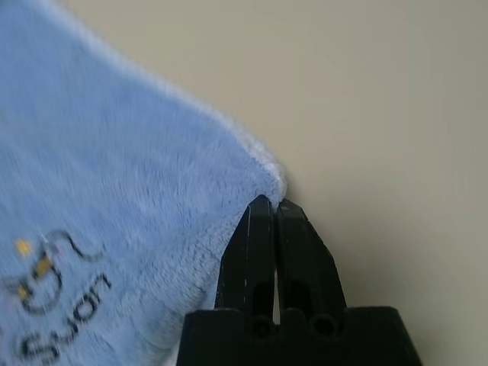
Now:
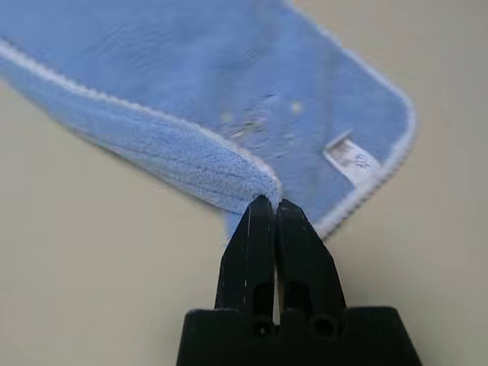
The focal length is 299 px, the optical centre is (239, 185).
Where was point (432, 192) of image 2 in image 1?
out of view
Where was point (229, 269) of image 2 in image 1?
on the gripper
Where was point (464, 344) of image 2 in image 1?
out of view
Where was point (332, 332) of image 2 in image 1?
on the gripper
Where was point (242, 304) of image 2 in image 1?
on the gripper
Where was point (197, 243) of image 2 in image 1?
hidden
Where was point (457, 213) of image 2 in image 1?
out of view
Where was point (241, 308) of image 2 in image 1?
on the gripper
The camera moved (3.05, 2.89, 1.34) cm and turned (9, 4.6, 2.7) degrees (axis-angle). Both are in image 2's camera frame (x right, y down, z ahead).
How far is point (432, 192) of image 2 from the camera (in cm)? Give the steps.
Match in image 1: out of view, so can't triangulate
Estimated depth ≈ 18.7 cm
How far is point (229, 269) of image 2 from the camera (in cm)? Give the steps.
Match in image 1: it moves with the camera, so can't triangulate
Estimated depth ≈ 8.7 cm
